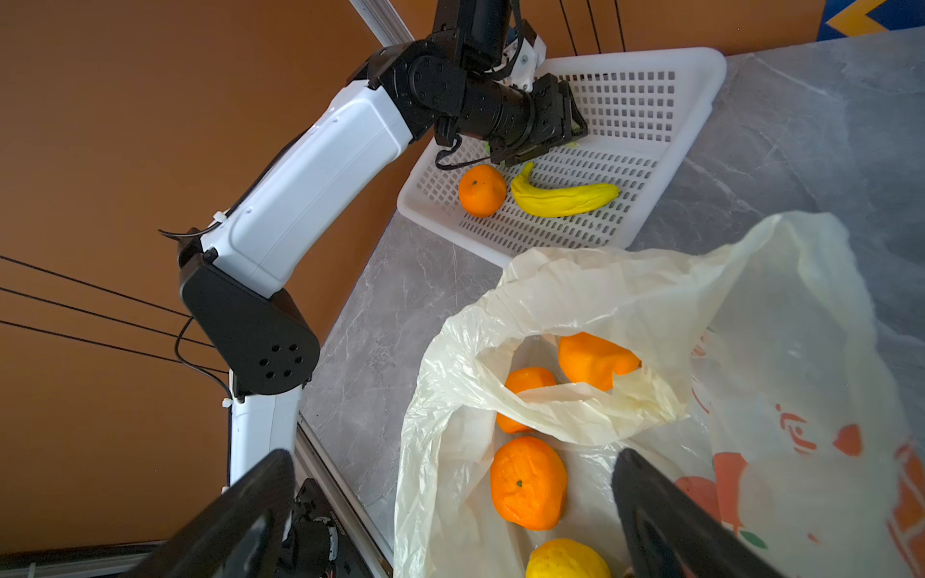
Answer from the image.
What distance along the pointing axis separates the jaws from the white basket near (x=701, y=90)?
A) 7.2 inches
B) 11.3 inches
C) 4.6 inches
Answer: B
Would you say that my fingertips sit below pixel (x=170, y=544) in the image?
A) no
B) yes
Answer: A
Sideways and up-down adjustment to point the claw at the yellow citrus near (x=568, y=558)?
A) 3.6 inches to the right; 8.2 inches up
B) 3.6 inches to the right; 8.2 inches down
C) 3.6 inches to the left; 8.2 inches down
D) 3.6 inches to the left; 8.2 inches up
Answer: B
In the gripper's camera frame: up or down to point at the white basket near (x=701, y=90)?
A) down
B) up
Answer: B
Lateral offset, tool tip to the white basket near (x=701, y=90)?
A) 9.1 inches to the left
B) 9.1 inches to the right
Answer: B
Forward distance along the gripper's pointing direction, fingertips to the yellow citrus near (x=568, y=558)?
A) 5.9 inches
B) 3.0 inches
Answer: B
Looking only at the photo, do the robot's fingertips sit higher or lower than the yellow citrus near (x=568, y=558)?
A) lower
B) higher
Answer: B
